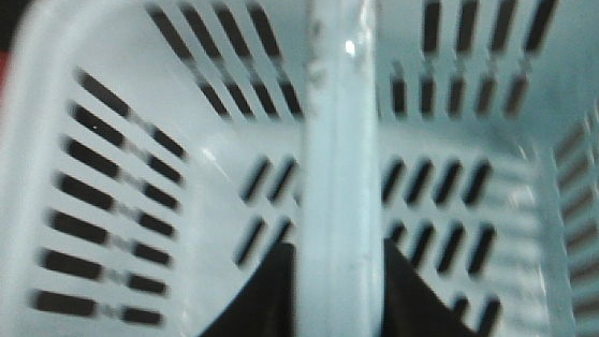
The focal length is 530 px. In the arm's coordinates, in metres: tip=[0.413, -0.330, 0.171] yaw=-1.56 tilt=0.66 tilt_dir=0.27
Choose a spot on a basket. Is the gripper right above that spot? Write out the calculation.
Basket: pixel (158, 111)
Spot straight below the gripper: (331, 280)
Gap right in the picture ≈ -0.117 m
Gap up in the picture ≈ 0.089 m
Picture right, in the arm's axes = (cos(yaw), sin(yaw)) = (cos(-1.56), sin(-1.56)) = (0.011, -1.000)
Picture up, in the arm's axes = (-sin(yaw), cos(yaw)) = (1.000, 0.011)
Move = gap right × picture right + gap up × picture up = -0.117 × (0.011, -1.000) + 0.089 × (1.000, 0.011) = (0.088, 0.118) m
Target = tip + move = (0.413, -0.330) + (0.088, 0.118) = (0.501, -0.212) m
Length of the move = √(0.088² + 0.118²) = 0.147 m
Lined up (within 0.02 m)? 0.147 ≥ 0.02, so no
